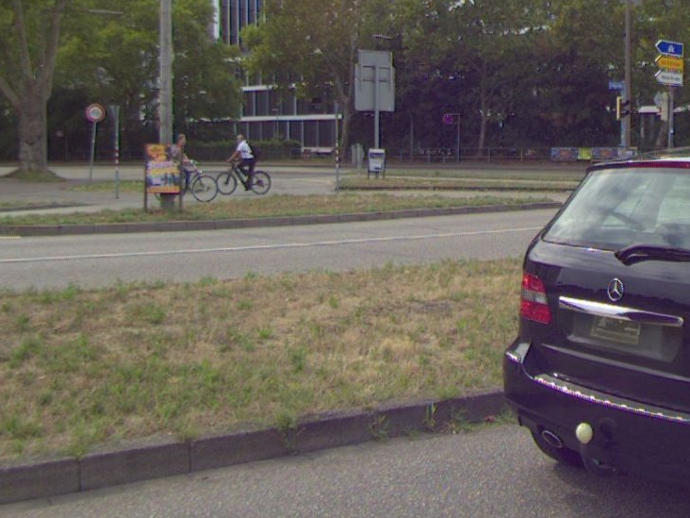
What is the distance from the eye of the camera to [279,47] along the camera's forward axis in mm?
63950

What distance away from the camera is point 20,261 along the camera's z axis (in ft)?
35.0

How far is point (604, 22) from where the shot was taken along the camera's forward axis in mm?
47509

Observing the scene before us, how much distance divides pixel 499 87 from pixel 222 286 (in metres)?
48.0

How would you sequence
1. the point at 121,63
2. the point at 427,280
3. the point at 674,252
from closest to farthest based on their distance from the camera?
the point at 674,252 → the point at 427,280 → the point at 121,63

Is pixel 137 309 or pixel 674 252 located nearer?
pixel 674 252

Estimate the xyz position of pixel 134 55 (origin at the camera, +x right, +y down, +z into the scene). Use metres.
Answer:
(-17.01, -16.17, 78.66)

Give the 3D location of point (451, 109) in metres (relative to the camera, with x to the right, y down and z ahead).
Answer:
(6.80, -9.05, 58.06)

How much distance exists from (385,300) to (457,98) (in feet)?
170

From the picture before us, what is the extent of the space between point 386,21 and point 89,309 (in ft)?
189

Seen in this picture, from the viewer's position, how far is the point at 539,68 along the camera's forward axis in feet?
179

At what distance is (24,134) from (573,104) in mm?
28458

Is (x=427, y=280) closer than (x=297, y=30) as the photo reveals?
Yes

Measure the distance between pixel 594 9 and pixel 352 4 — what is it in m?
22.4

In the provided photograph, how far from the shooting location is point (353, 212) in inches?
725

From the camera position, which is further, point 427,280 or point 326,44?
point 326,44

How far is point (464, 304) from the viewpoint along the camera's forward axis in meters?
7.42

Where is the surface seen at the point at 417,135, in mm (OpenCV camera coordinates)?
(5020, -8191, 63858)

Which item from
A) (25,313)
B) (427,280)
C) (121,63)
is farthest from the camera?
(121,63)

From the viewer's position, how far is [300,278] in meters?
8.04

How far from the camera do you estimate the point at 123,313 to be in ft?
22.3

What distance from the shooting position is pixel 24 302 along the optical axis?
6.87 metres

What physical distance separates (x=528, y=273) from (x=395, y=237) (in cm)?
867
